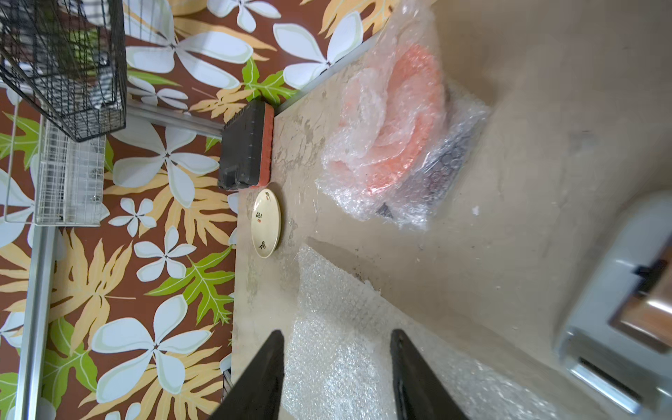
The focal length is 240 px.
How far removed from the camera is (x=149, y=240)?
0.655 m

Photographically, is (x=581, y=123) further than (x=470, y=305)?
No

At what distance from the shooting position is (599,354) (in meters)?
0.143

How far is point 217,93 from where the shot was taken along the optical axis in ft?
1.879

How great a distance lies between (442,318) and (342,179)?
171 mm

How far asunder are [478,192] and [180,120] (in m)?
0.787

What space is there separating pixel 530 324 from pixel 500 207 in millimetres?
91

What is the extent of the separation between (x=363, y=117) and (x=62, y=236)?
0.750m

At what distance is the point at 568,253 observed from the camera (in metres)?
0.177

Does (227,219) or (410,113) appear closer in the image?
(410,113)

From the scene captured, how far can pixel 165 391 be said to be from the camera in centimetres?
66.7

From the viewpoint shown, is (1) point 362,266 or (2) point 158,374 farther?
(2) point 158,374

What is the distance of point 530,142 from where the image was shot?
198 millimetres

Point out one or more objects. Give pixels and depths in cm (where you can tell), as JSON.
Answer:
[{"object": "orange plate", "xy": [398, 116], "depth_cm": 20.2}, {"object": "cream dinner plate", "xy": [266, 223], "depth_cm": 58.1}, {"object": "black case", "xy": [247, 145], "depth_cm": 55.9}, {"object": "grey tape dispenser", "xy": [617, 302]}]

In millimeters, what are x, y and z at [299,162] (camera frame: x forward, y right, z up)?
(479, -69, 89)

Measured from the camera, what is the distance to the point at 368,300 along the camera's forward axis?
1.059 feet

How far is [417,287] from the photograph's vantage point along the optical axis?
269 mm

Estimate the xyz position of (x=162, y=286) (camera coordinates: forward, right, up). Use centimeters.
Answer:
(66.9, -48.9, -20.5)
